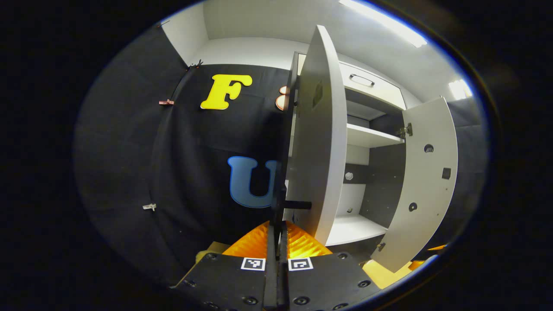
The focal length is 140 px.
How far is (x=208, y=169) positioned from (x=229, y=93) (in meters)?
0.491

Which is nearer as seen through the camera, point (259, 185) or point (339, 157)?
point (339, 157)

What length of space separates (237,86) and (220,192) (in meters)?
0.687

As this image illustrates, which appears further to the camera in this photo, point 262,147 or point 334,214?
point 262,147

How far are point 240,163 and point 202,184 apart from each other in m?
0.246

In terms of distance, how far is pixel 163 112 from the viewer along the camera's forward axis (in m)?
0.538

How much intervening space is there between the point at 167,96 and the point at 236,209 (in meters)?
0.830

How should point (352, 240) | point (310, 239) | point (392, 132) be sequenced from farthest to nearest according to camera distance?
point (392, 132) → point (352, 240) → point (310, 239)

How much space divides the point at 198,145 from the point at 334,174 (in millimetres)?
701

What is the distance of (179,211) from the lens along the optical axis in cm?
61.0

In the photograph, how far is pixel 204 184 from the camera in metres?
0.648

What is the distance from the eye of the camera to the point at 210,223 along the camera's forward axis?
654mm

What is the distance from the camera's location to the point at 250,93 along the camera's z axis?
70.7 cm

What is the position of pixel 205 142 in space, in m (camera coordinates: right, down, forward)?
(-0.363, -0.088, 0.651)

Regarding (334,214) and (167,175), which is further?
(167,175)

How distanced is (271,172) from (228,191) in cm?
25.4

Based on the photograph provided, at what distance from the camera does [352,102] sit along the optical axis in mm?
482

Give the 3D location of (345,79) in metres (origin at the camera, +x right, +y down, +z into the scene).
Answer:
(0.239, -0.304, 0.355)

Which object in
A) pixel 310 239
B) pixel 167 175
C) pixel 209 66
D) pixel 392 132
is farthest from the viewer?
pixel 209 66

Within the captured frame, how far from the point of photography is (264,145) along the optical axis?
2.295 feet

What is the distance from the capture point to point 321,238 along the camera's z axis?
0.114 m

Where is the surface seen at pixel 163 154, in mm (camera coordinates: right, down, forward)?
(-609, -17, 567)

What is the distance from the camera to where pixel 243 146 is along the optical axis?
684mm
